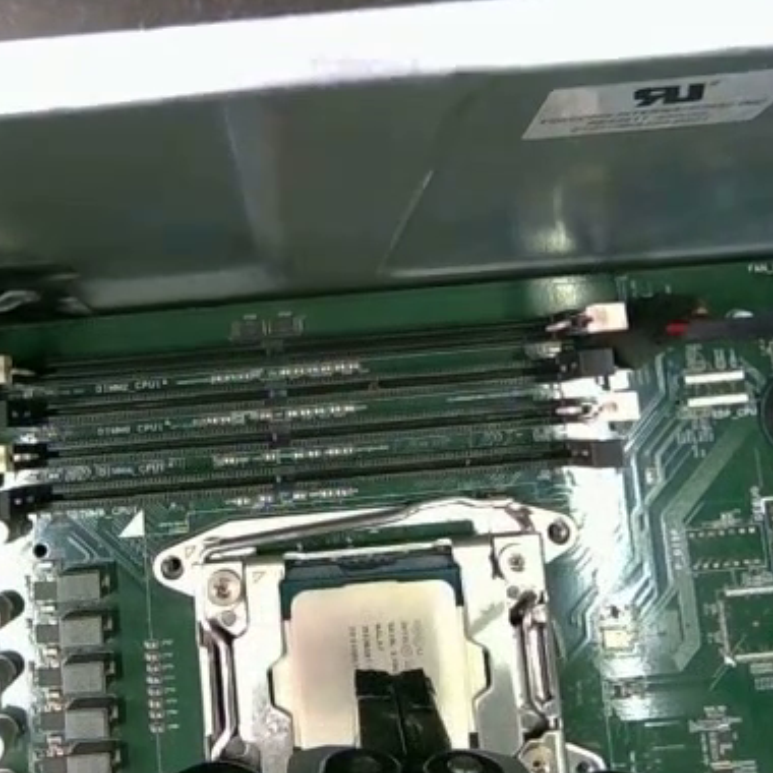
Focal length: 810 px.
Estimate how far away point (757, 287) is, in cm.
20.3
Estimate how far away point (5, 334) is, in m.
0.20
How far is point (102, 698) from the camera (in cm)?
18.8
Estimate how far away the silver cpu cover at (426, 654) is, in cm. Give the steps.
Real size ≈ 8.2 cm
Edges: (202, 676), (552, 642)
Size in pixels = √((552 - 202)² + (676 - 642)²) = 352 px
Depth = focal length · real size / size in pixels = 810 · 8.2 / 352 = 18.9 cm
